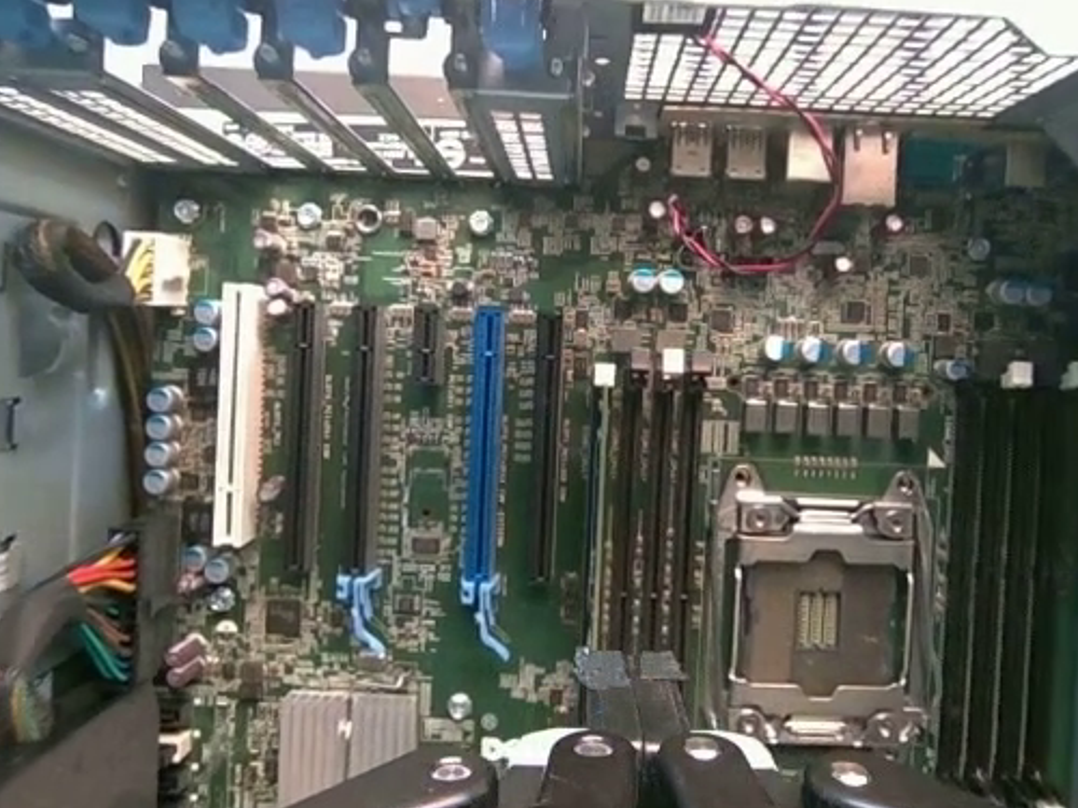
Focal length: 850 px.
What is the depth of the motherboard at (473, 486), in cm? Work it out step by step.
Physical span ≈ 26.8 cm
Opposite edges: (174, 508), (957, 452)
Span in pixels = √((957 - 174)² + (508 - 452)²) = 785 px
Distance = focal length · physical span / span in pixels = 850 · 26.8 / 785 = 29.0 cm
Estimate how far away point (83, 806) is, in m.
0.225
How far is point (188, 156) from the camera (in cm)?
26.4
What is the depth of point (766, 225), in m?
0.278
